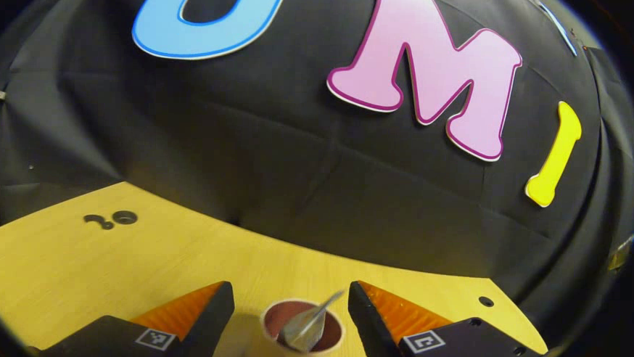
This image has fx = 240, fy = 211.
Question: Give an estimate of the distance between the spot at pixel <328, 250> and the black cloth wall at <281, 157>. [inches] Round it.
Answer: 9 inches.

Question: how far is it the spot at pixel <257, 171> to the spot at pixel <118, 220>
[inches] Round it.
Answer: 11 inches.

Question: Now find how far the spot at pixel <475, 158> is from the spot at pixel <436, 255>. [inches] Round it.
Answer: 10 inches.

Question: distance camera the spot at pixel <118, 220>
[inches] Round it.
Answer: 12 inches.

